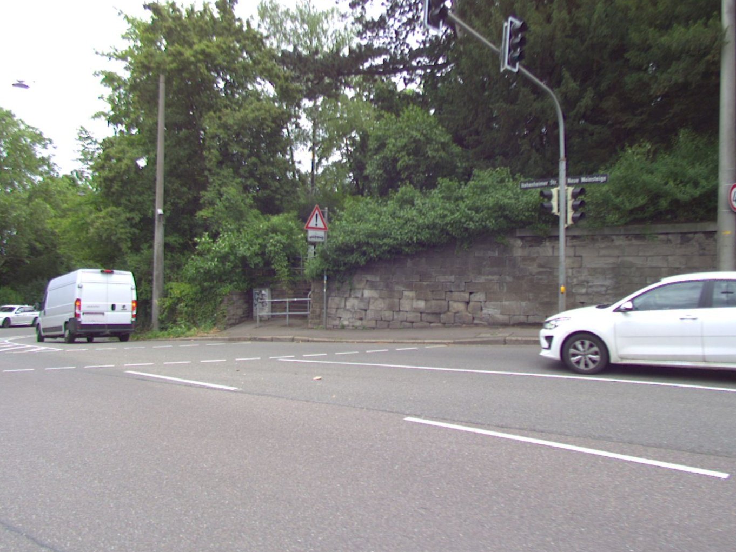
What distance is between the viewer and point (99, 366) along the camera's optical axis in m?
10.8

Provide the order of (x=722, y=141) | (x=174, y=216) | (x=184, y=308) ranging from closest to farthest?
1. (x=722, y=141)
2. (x=184, y=308)
3. (x=174, y=216)

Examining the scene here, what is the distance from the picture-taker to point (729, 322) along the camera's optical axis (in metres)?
7.13

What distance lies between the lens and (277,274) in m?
20.6

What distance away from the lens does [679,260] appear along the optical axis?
12.7 m

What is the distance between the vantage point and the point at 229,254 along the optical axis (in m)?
18.7

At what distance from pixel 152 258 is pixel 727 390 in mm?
20433

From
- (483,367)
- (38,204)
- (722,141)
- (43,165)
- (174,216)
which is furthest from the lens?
(43,165)

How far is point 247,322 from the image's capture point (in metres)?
20.4

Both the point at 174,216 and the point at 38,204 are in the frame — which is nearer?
the point at 174,216

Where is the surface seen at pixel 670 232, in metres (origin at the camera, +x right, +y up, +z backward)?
(7.07, 0.98, -12.79)

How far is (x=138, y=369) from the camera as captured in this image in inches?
409

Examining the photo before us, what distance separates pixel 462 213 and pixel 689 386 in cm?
768

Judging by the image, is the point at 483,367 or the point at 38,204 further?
the point at 38,204

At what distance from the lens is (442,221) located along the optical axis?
14287 mm

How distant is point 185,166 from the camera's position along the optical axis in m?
25.0

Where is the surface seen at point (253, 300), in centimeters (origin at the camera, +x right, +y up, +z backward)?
(-428, -91, -2016)

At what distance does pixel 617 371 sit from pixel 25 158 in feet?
163

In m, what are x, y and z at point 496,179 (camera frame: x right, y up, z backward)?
(3.44, 2.51, -14.62)

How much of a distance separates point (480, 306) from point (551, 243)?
239 centimetres

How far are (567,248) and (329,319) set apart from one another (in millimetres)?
7034

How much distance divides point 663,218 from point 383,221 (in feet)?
23.0

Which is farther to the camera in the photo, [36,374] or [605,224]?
[605,224]
